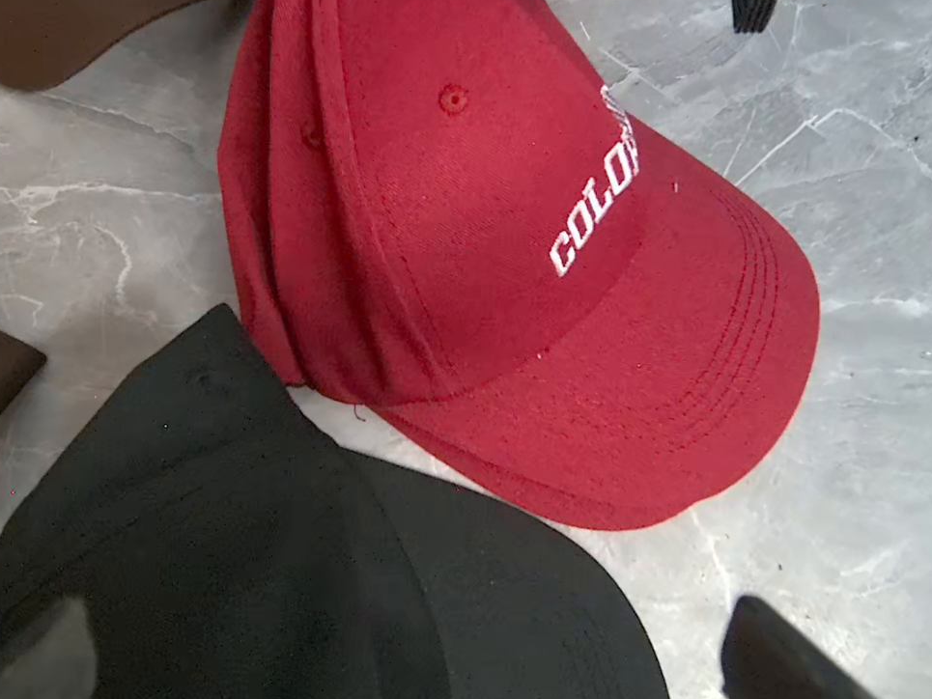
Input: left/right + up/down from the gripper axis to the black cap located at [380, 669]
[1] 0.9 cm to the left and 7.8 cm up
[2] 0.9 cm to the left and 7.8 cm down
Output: 2
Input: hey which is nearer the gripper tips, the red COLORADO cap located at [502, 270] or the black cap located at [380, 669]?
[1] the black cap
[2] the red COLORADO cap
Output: 1
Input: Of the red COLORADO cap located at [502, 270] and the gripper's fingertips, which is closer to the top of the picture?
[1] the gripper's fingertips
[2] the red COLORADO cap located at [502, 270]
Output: 2
